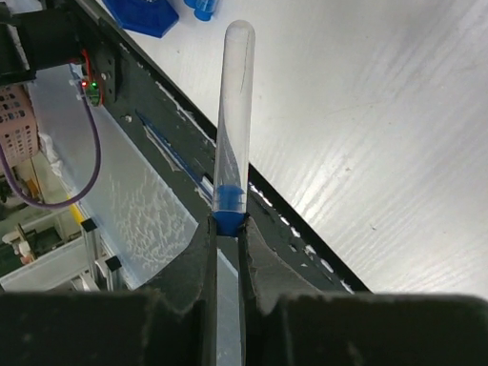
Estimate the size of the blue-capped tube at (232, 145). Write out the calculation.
Real size ≈ 8.1 cm
Edge pixels: (227, 235), (239, 21)
Apparent size = sqrt((239 - 227)^2 + (235 - 21)^2) = 214 px
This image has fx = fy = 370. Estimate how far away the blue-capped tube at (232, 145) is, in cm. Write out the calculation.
Depth = focal length * real size / apparent size = 370 * 8.1 / 214 = 14.0 cm
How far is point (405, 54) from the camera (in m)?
0.173
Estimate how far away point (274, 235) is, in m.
0.310
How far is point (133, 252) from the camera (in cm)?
65.6
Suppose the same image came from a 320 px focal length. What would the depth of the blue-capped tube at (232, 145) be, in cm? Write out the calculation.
Depth = focal length * real size / apparent size = 320 * 8.1 / 214 = 12.1 cm
